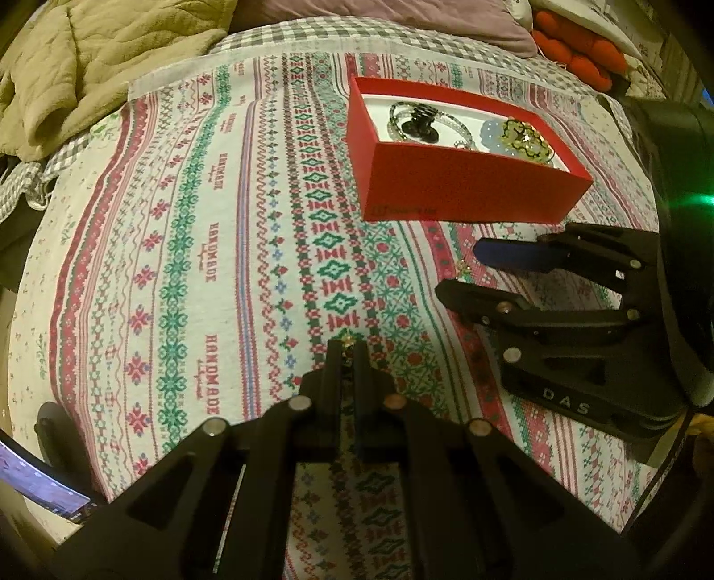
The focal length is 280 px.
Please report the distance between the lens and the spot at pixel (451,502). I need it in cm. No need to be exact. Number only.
4
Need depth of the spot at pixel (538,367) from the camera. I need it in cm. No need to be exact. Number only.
7
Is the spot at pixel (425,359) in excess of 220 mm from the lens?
No
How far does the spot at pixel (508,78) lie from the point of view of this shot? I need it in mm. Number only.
282
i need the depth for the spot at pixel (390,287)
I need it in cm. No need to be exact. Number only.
14
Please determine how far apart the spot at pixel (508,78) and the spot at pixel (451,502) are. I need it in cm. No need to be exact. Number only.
49
